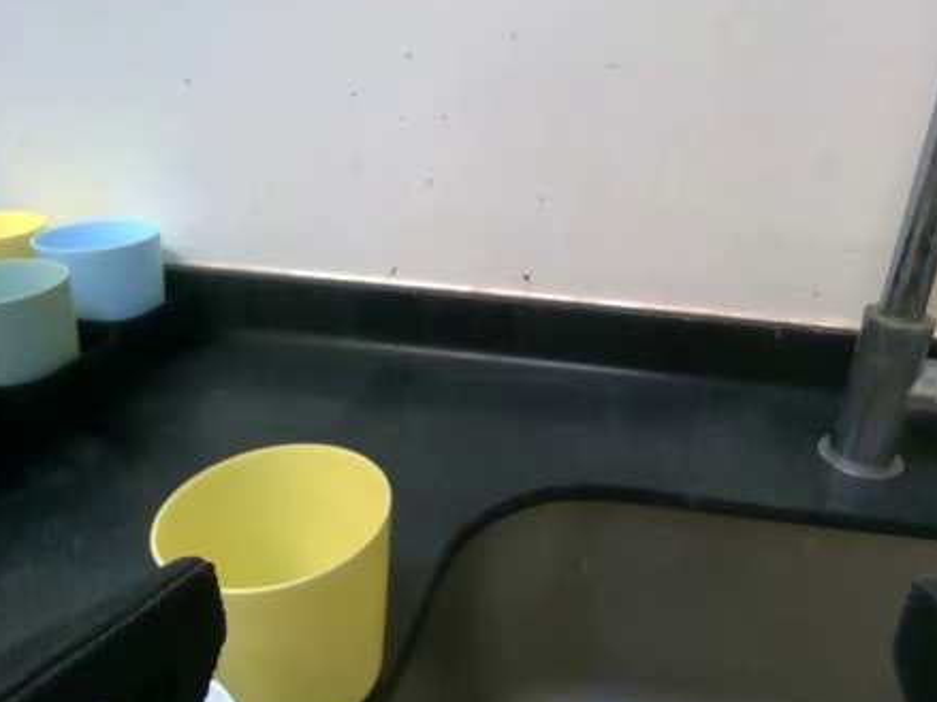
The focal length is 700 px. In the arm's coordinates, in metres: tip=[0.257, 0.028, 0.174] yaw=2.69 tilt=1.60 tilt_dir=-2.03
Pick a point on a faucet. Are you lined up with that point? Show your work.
Faucet: pixel (903, 383)
Spot straight below the gripper: below the picture
Offset right in the picture ≈ 0.180 m
Offset up in the picture ≈ 0.262 m
Picture right, in the arm's axes = (cos(yaw), sin(yaw)) = (cos(2.69), sin(2.69)) = (-0.900, 0.436)
Picture up, in the arm's axes = (-sin(yaw), cos(yaw)) = (-0.436, -0.900)
Move = offset right · picture right + offset up · picture up = 0.180 · (-0.900, 0.436) + 0.262 · (-0.436, -0.900) = (-0.276, -0.157) m
Target = tip + move = (0.257, 0.028) + (-0.276, -0.157) = (-0.019, -0.129) m
Distance to move = √((-0.276)² + (-0.157)²) = 0.318 m
Lined up (within 0.02 m)? 0.318 ≥ 0.02, so no
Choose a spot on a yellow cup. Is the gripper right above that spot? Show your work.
Yellow cup: pixel (282, 513)
Spot straight below the gripper: below the picture
Offset right in the picture ≈ -0.108 m
Offset up in the picture ≈ 0.139 m
Picture right, in the arm's axes = (cos(yaw), sin(yaw)) = (cos(2.69), sin(2.69)) = (-0.900, 0.436)
Picture up, in the arm's axes = (-sin(yaw), cos(yaw)) = (-0.436, -0.900)
Move = offset right · picture right + offset up · picture up = -0.108 · (-0.900, 0.436) + 0.139 · (-0.436, -0.900) = (0.037, -0.172) m
Target = tip + move = (0.257, 0.028) + (0.037, -0.172) = (0.294, -0.144) m
Distance to move = √(0.037² + (-0.172)²) = 0.176 m
Lined up (within 0.02 m)? 0.176 ≥ 0.02, so no
